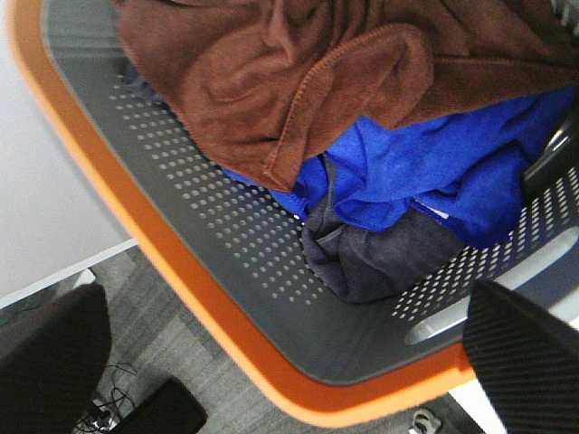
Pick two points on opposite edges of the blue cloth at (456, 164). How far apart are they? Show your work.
Actual size ≈ 9.3 cm
Edges: (449, 116), (468, 243)
Size in pixels = √((468 − 449)² + (243 − 116)²) = 128 px
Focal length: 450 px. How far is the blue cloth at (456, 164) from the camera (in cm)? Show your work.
Distance = focal length × actual size ÷ size in pixels = 450 × 9.3 ÷ 128 = 32.7 cm
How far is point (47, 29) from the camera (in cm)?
35.1
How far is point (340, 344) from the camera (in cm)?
31.3
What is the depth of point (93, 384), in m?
0.11
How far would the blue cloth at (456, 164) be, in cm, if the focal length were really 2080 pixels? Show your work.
Distance = focal length × actual size ÷ size in pixels = 2080 × 9.3 ÷ 128 = 151.1 cm
